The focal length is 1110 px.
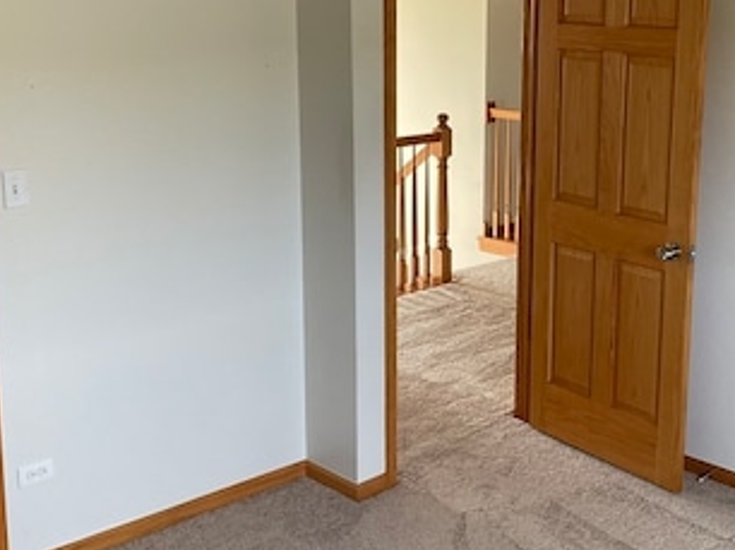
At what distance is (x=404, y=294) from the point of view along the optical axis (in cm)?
660

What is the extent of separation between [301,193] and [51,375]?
3.48 feet

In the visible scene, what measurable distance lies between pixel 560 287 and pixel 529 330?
293mm

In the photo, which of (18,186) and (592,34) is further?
(592,34)

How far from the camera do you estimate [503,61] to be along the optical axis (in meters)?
7.26

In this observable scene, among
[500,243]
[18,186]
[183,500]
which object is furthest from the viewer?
[500,243]

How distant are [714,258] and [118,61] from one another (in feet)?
7.13

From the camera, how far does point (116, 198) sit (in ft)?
11.7

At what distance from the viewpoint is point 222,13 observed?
3.67 m

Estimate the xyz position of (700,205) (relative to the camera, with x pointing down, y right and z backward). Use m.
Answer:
(-0.25, 1.21, -3.98)

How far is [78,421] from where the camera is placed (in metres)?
3.64

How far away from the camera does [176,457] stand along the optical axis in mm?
3910

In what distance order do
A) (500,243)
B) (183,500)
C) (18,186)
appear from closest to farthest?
(18,186) < (183,500) < (500,243)

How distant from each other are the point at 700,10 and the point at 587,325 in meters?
1.30

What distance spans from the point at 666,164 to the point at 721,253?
42 cm

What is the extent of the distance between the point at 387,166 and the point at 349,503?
121cm

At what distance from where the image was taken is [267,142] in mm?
3889

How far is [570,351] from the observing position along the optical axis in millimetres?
4387

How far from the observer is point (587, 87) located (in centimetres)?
406

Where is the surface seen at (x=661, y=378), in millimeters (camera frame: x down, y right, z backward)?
(373, 1063, -3986)

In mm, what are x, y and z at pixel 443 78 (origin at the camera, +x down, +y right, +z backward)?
(-1363, 525, -7634)
